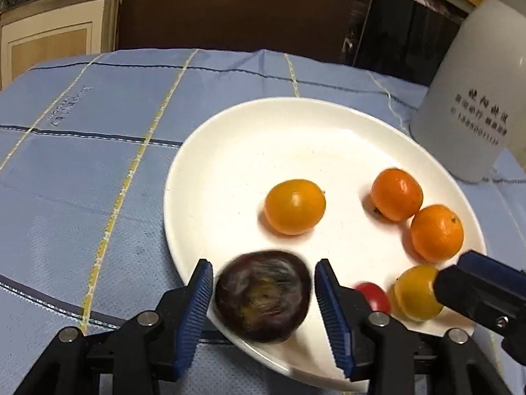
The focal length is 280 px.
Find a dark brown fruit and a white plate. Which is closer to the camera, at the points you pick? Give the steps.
Dark brown fruit: pixel (263, 291), depth ~ 10.3 cm
White plate: pixel (255, 145), depth ~ 23.3 cm
Depths: 10.3 < 23.3
Closer to the camera: dark brown fruit
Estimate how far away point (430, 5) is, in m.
0.80
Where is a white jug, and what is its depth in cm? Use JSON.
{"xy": [484, 84], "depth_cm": 21.5}
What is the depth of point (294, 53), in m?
0.91
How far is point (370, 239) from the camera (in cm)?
19.9
